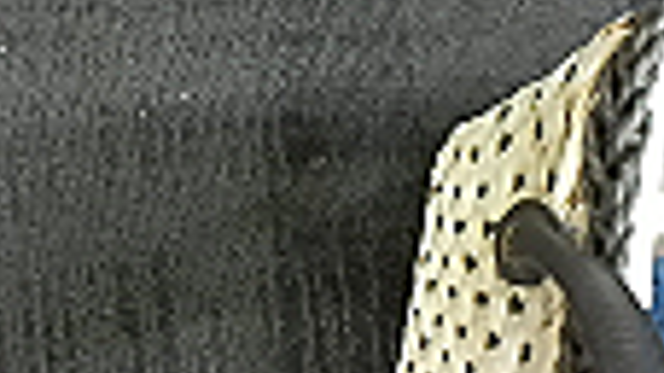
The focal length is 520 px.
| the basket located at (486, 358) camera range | 19 centimetres. |
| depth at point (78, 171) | 29 centimetres. |
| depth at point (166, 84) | 30 centimetres. |
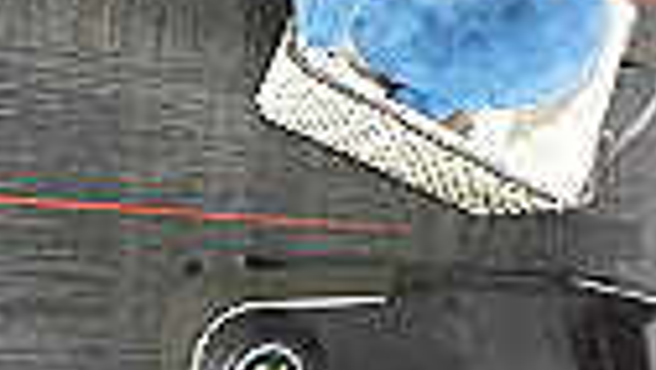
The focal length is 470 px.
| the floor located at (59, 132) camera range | 55 centimetres. |
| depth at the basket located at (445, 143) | 53 centimetres. |
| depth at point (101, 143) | 57 centimetres. |
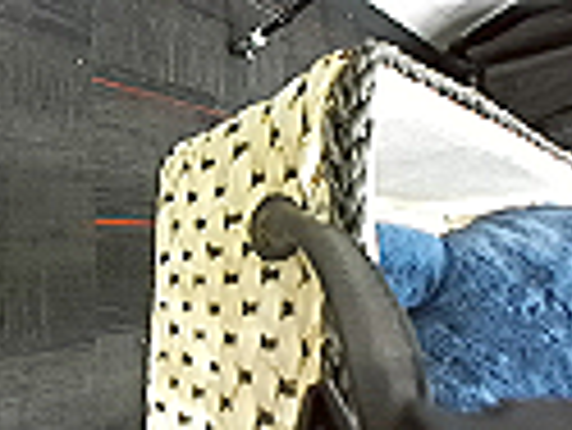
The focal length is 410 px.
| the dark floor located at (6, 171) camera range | 75 centimetres. |
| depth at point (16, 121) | 78 centimetres. |
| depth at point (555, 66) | 135 centimetres. |
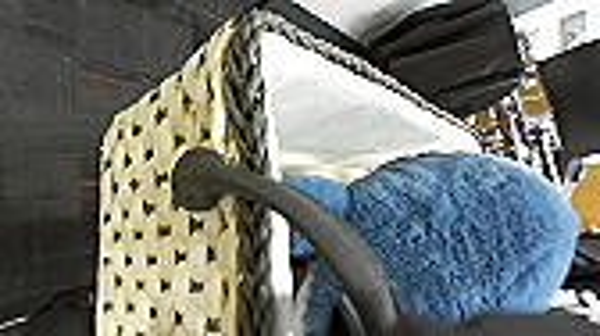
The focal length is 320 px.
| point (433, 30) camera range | 144 centimetres. |
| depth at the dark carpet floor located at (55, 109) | 85 centimetres. |
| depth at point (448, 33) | 140 centimetres. |
